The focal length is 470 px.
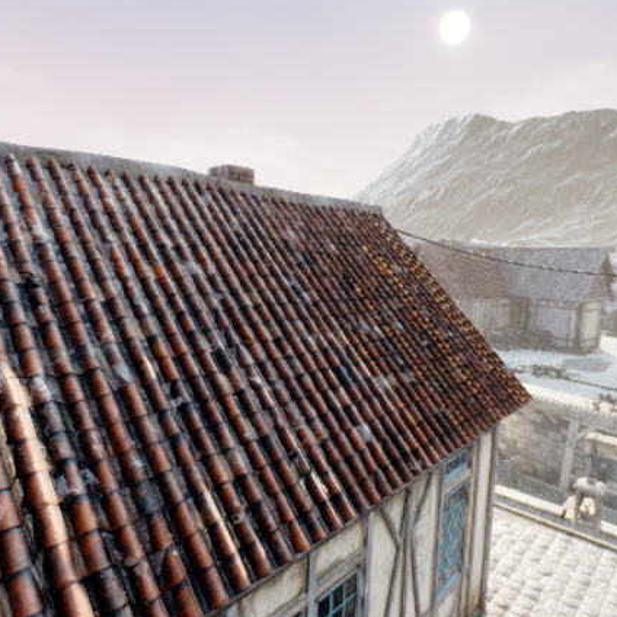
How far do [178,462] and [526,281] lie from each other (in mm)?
29681

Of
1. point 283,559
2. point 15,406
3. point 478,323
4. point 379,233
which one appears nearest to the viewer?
point 15,406

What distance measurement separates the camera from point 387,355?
5.67 m

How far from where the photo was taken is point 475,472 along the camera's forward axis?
605 centimetres

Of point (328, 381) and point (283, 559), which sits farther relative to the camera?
point (328, 381)

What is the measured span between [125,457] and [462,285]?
85.6 feet

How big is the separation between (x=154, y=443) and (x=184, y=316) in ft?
4.24

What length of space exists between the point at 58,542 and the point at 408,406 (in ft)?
12.1

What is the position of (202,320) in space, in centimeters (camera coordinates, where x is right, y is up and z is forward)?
(-97, -11, 431)

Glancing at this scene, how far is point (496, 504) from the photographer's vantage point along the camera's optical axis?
970cm

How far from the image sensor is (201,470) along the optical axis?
3354 mm

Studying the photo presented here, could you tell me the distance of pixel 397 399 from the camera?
5.18 meters

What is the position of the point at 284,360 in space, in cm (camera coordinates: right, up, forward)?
(-23, -51, 463)

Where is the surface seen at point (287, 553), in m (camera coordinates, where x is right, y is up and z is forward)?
(-0.14, -1.70, 3.24)

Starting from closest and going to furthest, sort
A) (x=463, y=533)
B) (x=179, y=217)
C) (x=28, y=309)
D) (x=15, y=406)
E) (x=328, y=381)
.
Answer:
(x=15, y=406)
(x=28, y=309)
(x=328, y=381)
(x=179, y=217)
(x=463, y=533)

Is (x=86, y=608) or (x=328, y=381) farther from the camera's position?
(x=328, y=381)

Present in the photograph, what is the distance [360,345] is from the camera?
18.0 ft

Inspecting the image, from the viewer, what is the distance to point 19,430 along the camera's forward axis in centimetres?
281

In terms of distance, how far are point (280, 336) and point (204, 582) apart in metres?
2.37

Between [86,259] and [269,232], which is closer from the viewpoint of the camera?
[86,259]

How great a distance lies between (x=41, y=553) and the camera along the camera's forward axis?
2510 mm

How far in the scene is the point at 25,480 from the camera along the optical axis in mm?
2676

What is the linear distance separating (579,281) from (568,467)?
14080mm
